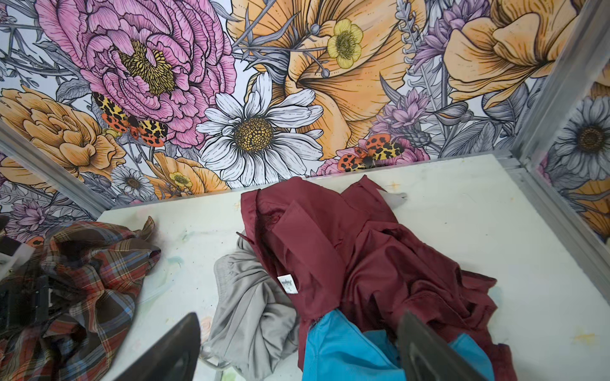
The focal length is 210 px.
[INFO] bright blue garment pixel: <343, 353>
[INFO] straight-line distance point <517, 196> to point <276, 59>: 48 cm
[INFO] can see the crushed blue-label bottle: no
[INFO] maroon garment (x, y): <346, 250>
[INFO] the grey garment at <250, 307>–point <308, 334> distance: 9 cm
